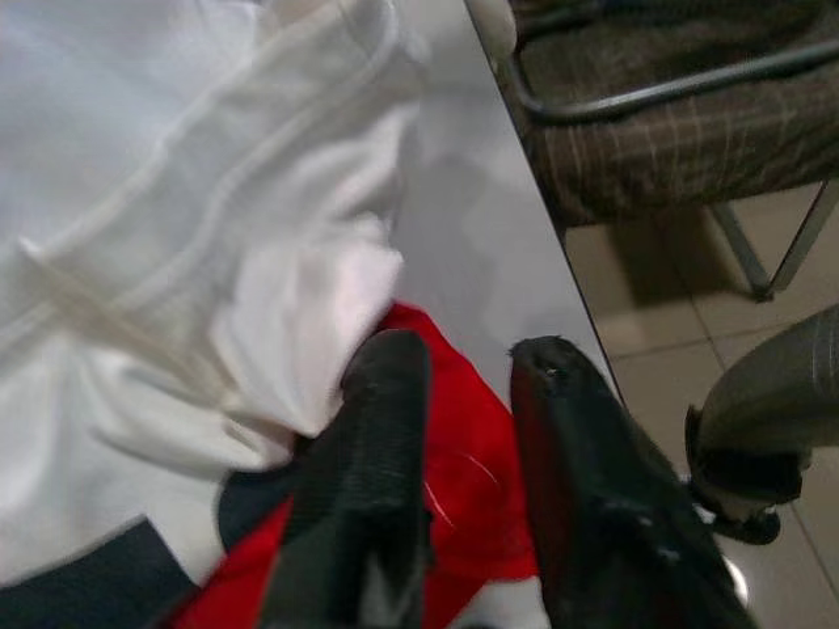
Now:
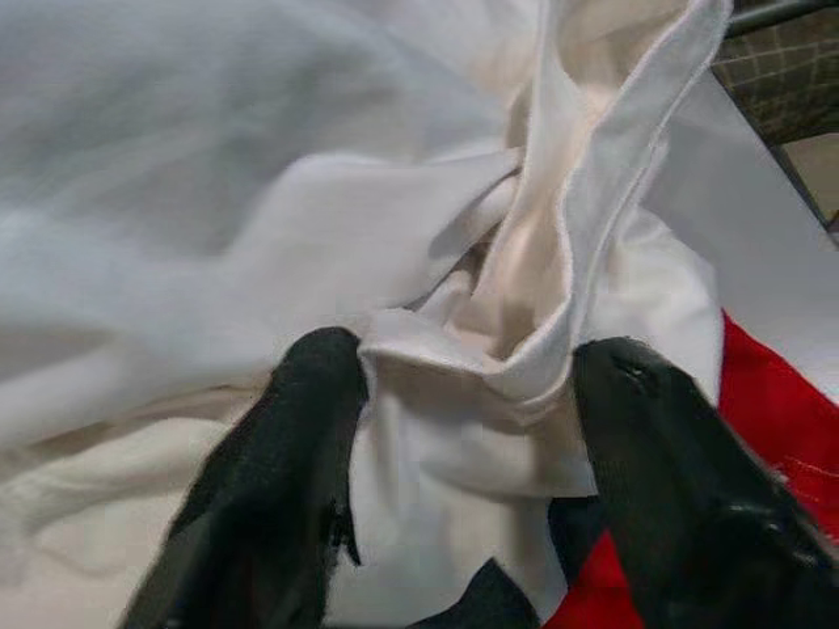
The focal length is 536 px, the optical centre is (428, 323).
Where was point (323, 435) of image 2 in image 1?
on the gripper
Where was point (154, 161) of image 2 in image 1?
out of view
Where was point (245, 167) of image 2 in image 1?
out of view
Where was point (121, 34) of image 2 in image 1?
out of view
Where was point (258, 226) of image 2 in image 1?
out of view
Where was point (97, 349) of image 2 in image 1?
out of view
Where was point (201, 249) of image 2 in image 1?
out of view
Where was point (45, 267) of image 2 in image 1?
out of view
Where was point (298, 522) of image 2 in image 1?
on the gripper
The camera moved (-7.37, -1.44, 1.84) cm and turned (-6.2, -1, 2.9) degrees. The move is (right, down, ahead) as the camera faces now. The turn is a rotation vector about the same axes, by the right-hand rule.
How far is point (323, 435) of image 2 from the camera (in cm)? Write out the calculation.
Same point in image 1: it moves with the camera, so can't triangulate
Depth: about 7.2 cm
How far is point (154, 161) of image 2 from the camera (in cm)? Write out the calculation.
Same point in image 1: out of view, so can't triangulate
Depth: about 8.1 cm
